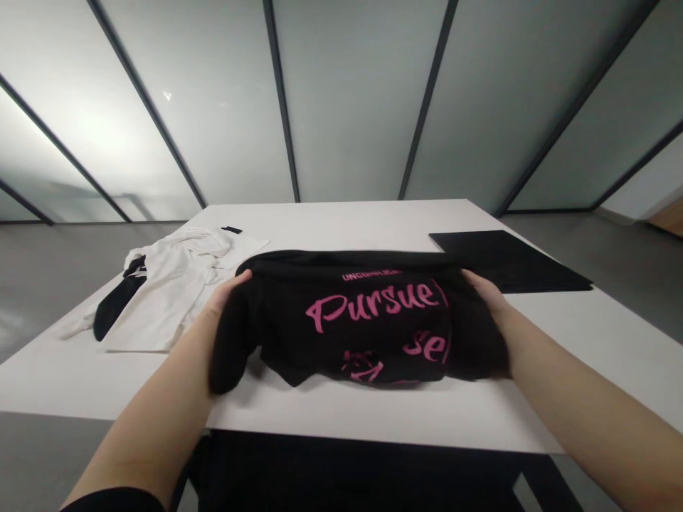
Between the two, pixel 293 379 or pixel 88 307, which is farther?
pixel 88 307

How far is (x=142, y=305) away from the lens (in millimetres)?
434

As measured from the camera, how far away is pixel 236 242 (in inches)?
28.38

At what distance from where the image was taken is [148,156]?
5.913 feet

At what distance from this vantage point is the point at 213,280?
0.550 metres

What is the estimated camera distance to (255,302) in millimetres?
326

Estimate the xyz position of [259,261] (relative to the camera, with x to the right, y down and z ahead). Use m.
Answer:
(-0.140, 0.012, 0.359)

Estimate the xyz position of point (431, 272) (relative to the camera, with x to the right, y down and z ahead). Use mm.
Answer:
(147, 36, 393)

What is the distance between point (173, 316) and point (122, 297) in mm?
164

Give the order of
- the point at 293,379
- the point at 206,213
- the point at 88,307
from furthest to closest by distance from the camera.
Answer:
the point at 206,213, the point at 88,307, the point at 293,379

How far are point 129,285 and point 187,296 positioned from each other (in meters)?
0.173

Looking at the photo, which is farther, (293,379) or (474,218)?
(474,218)

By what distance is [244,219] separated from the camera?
86.3cm

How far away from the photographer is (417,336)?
1.178 feet

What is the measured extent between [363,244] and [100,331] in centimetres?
68.6

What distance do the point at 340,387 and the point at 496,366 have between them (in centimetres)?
24.9

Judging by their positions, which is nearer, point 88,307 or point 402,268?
point 402,268

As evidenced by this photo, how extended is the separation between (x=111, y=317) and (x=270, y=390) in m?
0.403

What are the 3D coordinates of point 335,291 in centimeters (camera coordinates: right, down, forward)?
(-1.2, 7.4, 35.2)

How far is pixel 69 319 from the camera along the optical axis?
430 millimetres

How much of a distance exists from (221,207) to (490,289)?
1043mm

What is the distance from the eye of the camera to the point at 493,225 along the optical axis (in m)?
0.848

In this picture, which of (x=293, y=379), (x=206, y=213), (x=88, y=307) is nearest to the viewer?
(x=293, y=379)
